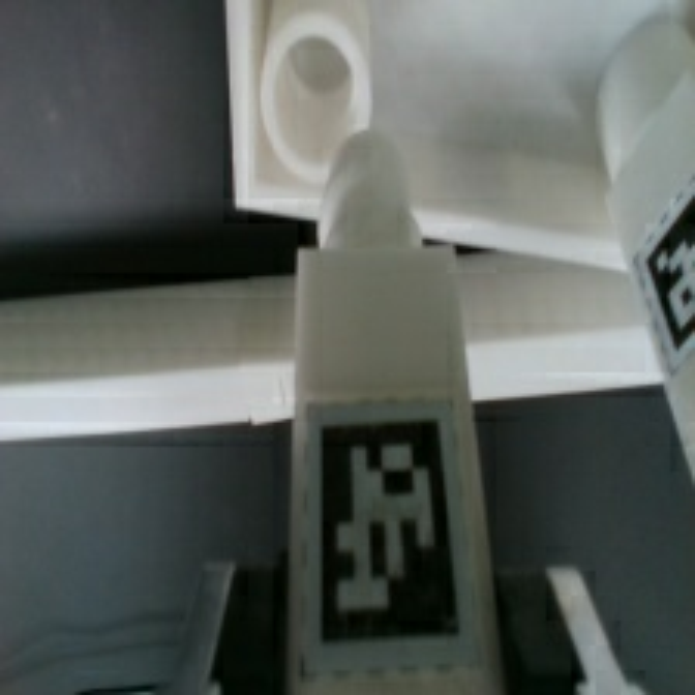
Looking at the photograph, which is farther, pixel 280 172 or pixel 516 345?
pixel 516 345

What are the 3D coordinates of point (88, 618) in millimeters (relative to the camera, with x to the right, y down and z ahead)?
(-188, 111, 350)

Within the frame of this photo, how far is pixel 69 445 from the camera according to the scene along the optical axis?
266mm

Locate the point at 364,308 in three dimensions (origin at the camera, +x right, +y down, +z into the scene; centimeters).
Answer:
(0.2, -0.3, 8.5)

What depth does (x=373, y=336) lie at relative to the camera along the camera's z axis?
0.08 m

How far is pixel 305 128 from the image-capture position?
0.16m

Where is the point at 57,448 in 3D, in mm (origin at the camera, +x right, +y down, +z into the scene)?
(-160, 33, 267)

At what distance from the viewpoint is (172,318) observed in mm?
207

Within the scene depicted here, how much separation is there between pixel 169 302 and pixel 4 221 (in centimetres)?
6.8

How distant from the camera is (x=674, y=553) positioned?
0.31 m

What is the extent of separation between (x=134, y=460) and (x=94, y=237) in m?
0.09

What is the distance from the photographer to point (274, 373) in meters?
0.20

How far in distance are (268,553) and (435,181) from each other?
195mm

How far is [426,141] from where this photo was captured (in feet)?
0.59

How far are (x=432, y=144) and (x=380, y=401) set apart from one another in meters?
0.11

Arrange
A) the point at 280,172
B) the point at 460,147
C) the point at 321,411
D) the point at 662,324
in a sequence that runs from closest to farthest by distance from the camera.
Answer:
1. the point at 321,411
2. the point at 662,324
3. the point at 280,172
4. the point at 460,147

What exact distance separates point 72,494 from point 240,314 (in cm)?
15.1

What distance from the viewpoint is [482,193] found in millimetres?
173

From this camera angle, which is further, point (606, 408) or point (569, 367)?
point (606, 408)

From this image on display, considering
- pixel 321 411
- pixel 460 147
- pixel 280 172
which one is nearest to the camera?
pixel 321 411

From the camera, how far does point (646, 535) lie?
0.30m

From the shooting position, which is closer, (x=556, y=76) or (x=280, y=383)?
(x=556, y=76)

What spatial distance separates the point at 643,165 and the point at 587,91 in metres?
0.03
